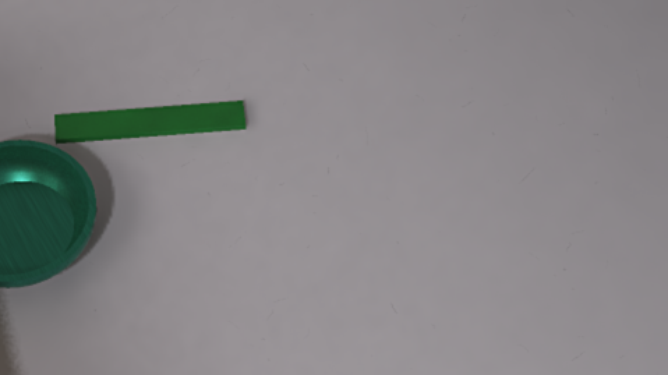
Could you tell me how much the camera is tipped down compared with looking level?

56 degrees

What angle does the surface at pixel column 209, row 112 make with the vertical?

90 degrees

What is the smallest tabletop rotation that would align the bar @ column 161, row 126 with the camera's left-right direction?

8 degrees

